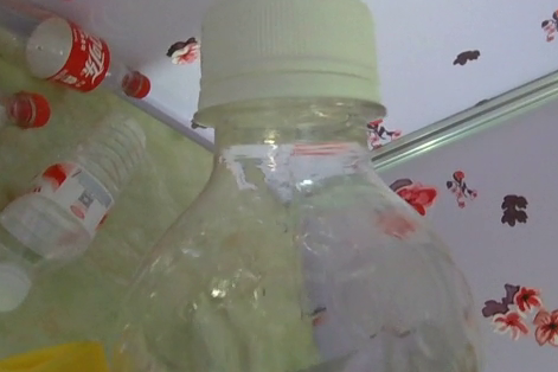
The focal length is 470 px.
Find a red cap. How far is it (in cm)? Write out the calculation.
Pixel: (30, 108)
Opposite edges: (29, 93), (29, 127)
Size in the image = 127 − 93 = 34 px
Actual size ≈ 2.9 cm
Distance = focal length × actual size ÷ size in the image = 470 × 2.9 ÷ 34 = 40.1 cm
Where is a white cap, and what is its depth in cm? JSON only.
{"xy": [1, 287], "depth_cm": 31.5}
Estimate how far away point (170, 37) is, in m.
0.540
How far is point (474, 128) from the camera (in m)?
0.861
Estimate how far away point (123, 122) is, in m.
0.469
